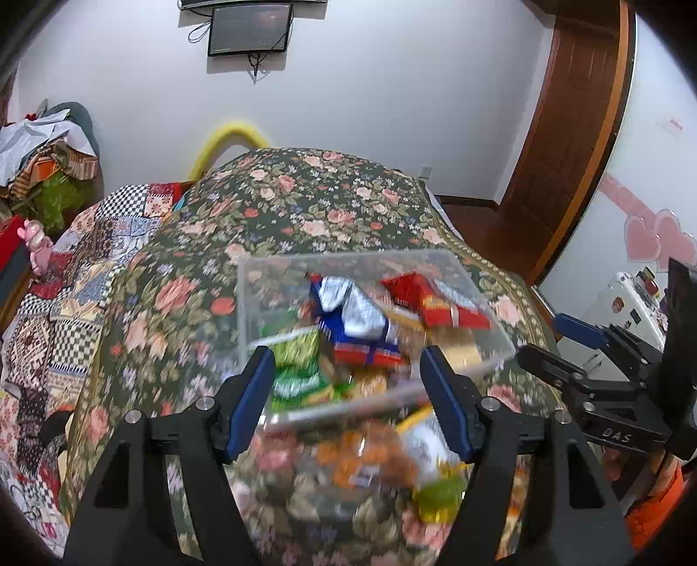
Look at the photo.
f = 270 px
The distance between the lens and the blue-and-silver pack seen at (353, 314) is 0.20 m.
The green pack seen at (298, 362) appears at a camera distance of 0.19 m.
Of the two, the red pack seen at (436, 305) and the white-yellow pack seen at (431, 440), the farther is the red pack.
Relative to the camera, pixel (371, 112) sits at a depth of 1.36 m.
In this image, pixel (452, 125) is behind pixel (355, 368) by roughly 1.32 m.
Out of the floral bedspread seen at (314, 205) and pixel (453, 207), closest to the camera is the floral bedspread seen at (314, 205).
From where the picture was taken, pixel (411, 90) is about 1.30 m away.
